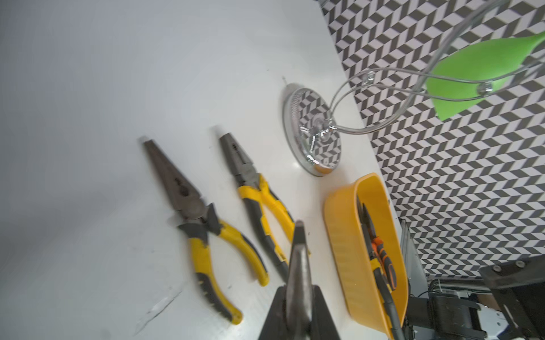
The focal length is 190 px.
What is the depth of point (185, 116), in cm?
19.1
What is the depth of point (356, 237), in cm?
27.9
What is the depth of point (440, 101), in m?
0.282
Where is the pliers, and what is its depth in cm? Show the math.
Position in the image: (256, 194)
Edges: (247, 212), (277, 197)
Span in pixels = √((277 - 247)² + (212 - 197)²) = 34 px
Real span ≈ 4.1 cm
Depth = focal length · real span / span in pixels = 190 · 4.1 / 34 = 22.9 cm
